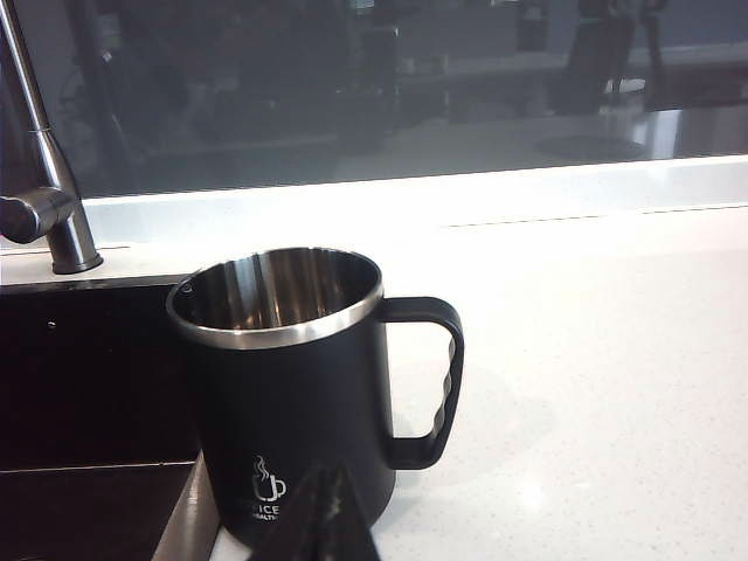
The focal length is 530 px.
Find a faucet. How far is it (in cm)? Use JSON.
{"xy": [48, 210], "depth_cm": 50.0}
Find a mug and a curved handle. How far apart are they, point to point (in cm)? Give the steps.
Mug: at (276, 303), depth: about 25.3 cm
Curved handle: at (418, 452), depth: about 24.2 cm
Offset in the image plane: about 9.5 cm
Depth offset = 25.3 - 24.2 = 1.1 cm
Distance = sqrt(offset in the image plane^2 + depth offset^2) = sqrt(9.5^2 + 1.1^2) = 9.6 cm
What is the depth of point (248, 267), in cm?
24.4
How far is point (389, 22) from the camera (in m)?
0.54
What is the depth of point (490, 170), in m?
0.61
